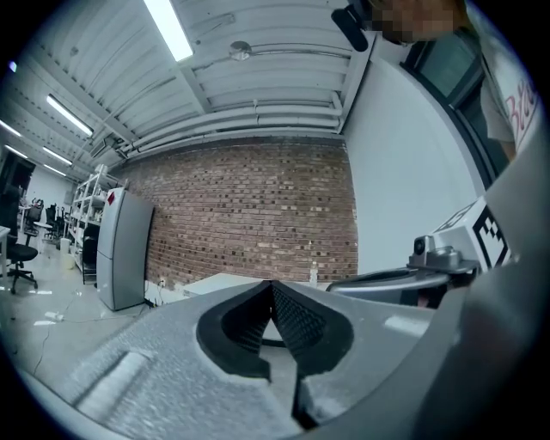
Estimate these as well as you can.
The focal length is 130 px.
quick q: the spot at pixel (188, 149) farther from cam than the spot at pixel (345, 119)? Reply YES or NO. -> YES
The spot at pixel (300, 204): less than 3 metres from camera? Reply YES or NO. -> YES
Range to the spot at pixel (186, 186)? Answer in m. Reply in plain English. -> 1.60 metres or so.
